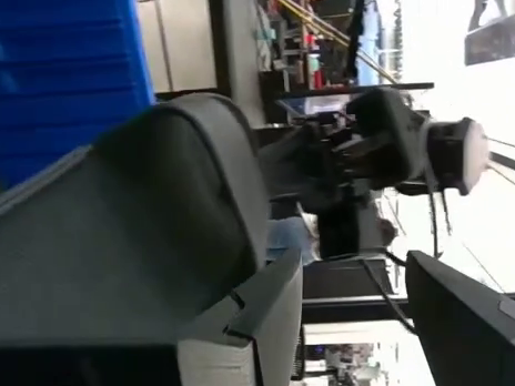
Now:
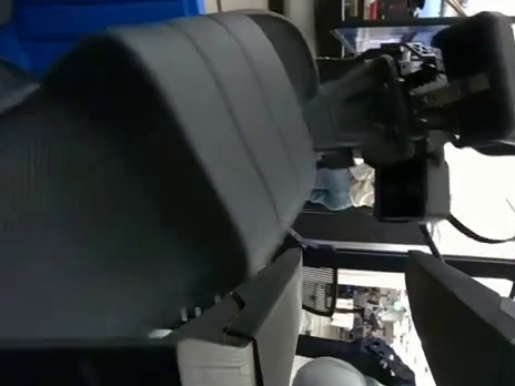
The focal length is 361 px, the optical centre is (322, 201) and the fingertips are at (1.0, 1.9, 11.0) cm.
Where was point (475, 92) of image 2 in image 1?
[382, 146]
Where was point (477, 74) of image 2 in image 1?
[382, 132]
